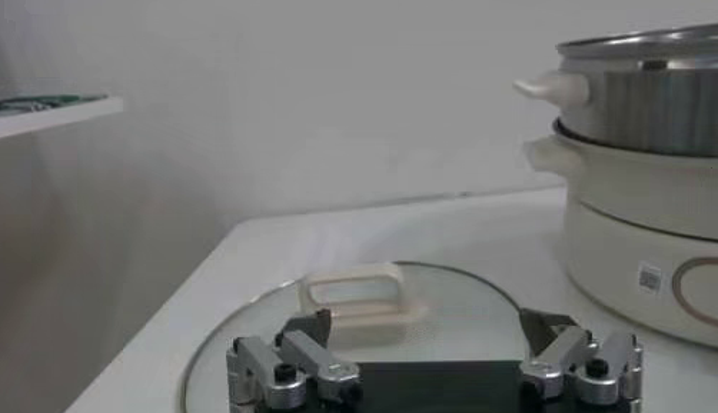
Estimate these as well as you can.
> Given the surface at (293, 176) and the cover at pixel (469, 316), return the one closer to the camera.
The cover at pixel (469, 316) sits closer.
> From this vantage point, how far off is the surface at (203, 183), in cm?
That's 76.1 cm.
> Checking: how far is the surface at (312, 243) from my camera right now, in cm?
63.1 cm or so.
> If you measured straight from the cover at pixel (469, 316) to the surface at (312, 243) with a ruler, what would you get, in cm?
I'd say 27.6 cm.
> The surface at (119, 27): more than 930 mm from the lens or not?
nope
